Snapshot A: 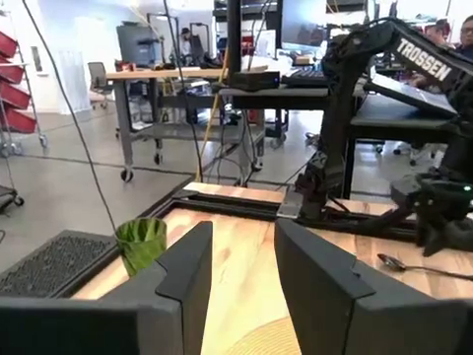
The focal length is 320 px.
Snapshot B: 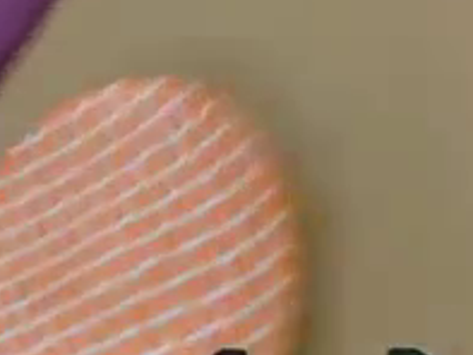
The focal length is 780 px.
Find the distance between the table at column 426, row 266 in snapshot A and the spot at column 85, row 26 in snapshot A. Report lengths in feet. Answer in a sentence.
In the real scene, the table at column 426, row 266 in snapshot A and the spot at column 85, row 26 in snapshot A are separated by 18.8 ft, point to point.
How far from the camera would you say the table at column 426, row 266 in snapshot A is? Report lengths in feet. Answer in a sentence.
The camera is separated from the table at column 426, row 266 in snapshot A by 2.0 ft.
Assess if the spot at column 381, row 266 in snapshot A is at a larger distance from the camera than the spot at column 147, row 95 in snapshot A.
no
